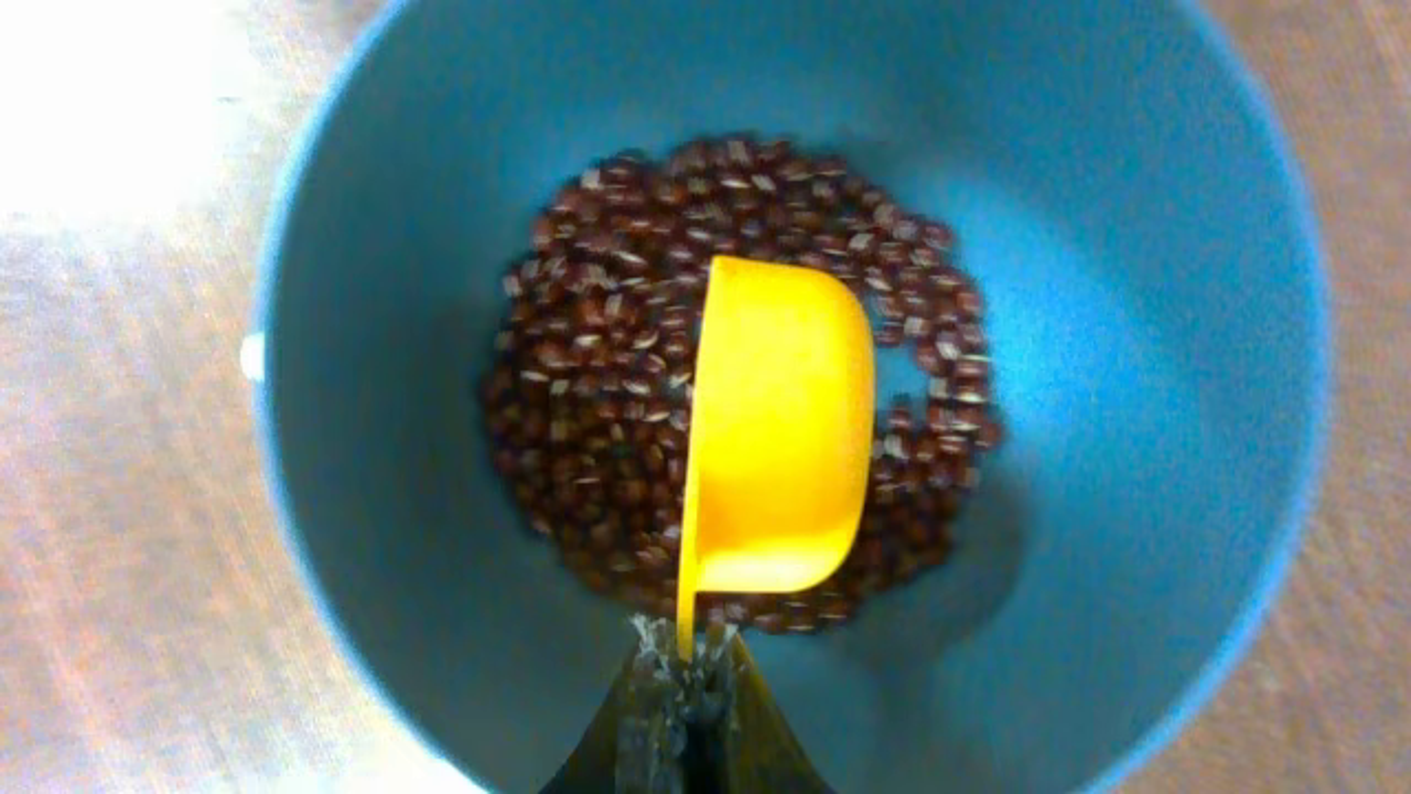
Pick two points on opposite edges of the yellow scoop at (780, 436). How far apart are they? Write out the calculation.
Real size ≈ 5.4 cm
Edges: (767, 590), (795, 267)
Apparent size = √((795 − 767)² + (590 − 267)²) = 324 px
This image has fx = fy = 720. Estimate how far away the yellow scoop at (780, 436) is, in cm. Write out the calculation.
Depth = focal length × real size / apparent size = 720 × 5.4 / 324 = 12.0 cm
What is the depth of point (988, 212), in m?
0.164
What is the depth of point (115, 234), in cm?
21.9
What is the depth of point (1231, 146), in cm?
11.3
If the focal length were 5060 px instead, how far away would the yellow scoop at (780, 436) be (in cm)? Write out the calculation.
Depth = focal length × real size / apparent size = 5060 × 5.4 / 324 = 84.3 cm
